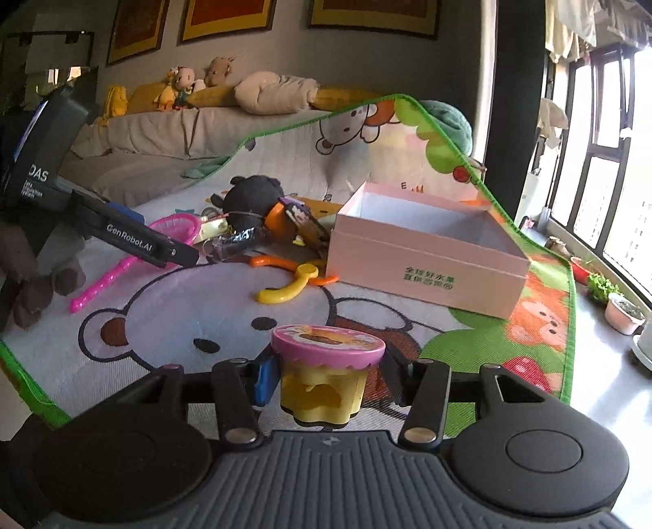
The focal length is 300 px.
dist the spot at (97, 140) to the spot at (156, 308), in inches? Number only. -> 89.5
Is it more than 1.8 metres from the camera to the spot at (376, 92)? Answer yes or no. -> no
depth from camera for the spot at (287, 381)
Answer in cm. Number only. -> 10.9
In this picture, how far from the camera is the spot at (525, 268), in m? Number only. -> 0.255
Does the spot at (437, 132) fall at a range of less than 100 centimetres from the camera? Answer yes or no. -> yes
